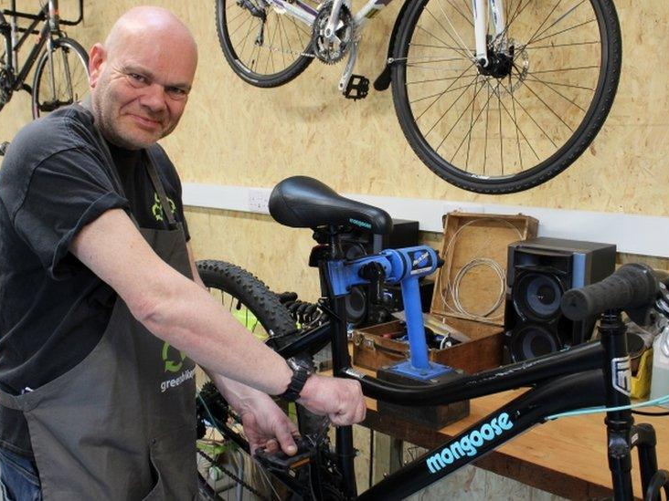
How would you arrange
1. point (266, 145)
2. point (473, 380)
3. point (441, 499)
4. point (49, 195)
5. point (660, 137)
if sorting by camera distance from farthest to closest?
point (266, 145), point (441, 499), point (660, 137), point (473, 380), point (49, 195)

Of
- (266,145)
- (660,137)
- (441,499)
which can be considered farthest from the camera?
(266,145)

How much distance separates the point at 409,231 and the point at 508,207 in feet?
1.12

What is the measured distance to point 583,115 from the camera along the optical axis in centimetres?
185

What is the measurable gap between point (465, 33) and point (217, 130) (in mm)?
1408

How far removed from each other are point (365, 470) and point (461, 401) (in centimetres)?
147

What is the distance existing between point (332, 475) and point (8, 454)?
68 cm

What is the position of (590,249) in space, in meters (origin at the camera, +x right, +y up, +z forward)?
(0.64, 0.00, 1.60)

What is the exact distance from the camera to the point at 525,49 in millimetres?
1935

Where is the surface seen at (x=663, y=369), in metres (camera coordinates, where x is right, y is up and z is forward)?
(0.72, -0.26, 1.41)

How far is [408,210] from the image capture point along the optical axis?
2260mm

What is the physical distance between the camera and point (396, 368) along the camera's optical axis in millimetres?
1461

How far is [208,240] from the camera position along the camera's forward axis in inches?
127

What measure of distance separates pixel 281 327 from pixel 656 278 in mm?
1069

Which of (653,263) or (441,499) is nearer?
(653,263)

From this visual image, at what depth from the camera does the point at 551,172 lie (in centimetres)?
176

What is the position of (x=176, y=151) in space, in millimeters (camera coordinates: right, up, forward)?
(-819, 513, 3339)

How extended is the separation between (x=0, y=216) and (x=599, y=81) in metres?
1.42

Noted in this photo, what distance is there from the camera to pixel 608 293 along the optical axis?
32.6 inches

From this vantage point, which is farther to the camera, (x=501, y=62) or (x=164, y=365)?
(x=501, y=62)

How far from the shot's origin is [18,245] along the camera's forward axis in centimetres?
113

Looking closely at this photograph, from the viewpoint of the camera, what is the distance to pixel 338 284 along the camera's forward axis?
1368mm

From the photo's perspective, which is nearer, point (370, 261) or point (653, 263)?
point (370, 261)
